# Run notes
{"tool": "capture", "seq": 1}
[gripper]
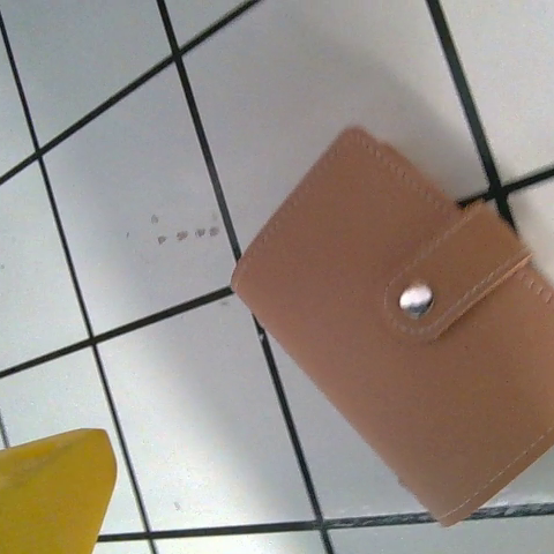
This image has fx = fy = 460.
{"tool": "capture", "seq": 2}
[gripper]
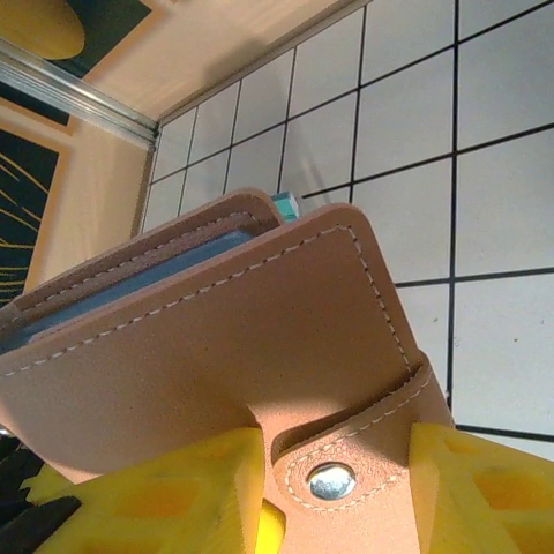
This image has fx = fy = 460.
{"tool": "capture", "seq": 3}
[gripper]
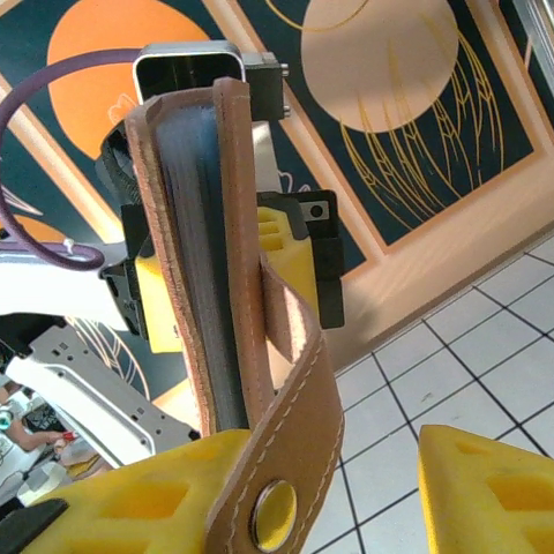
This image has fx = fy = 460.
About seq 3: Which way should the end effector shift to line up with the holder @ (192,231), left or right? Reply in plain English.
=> From what I can see, left.
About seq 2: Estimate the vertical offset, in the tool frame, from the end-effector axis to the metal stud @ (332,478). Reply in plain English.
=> Jog 5mm down.
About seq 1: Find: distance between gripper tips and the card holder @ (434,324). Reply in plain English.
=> About 51mm straight-line.
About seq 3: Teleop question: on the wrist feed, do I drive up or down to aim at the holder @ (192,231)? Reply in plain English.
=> Should be up.
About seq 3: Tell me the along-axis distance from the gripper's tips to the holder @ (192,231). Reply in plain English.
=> Approx. 17mm.
